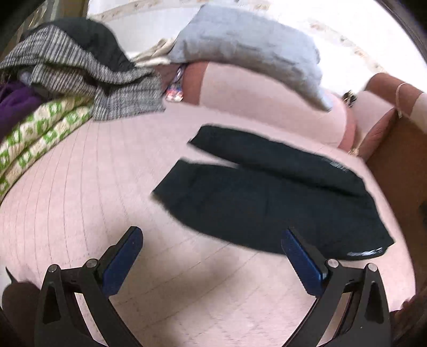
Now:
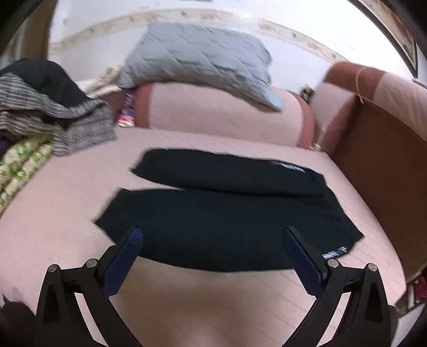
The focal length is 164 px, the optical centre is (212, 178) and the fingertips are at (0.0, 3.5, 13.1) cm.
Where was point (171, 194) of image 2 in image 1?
[231, 172]
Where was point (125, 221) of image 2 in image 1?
[183, 194]
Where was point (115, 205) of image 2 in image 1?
[174, 176]
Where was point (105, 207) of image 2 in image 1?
[162, 178]
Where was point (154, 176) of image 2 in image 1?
[213, 152]
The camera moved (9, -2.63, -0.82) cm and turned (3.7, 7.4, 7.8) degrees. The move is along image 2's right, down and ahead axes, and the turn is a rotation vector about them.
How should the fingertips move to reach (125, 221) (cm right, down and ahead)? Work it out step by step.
Same point in image 1: (183, 194)
Lens distortion: too large to triangulate
Estimated depth ≈ 24.8 cm
Right of the camera ≈ -15.0 cm
Down from the camera ≈ 7.4 cm
Offset = (right, down, depth) − fingertips = (-15.0, 7.4, 24.8) − (0.0, 3.5, 13.1) = (-15.0, 3.9, 11.7) cm
Between the fingers? no
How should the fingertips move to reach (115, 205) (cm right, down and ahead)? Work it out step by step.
Same point in image 1: (174, 176)
Lens distortion: too large to triangulate
Estimated depth ≈ 27.2 cm
Right of the camera ≈ -18.5 cm
Down from the camera ≈ 5.0 cm
Offset = (right, down, depth) − fingertips = (-18.5, 5.0, 27.2) − (0.0, 3.5, 13.1) = (-18.5, 1.5, 14.1) cm
Between the fingers? no
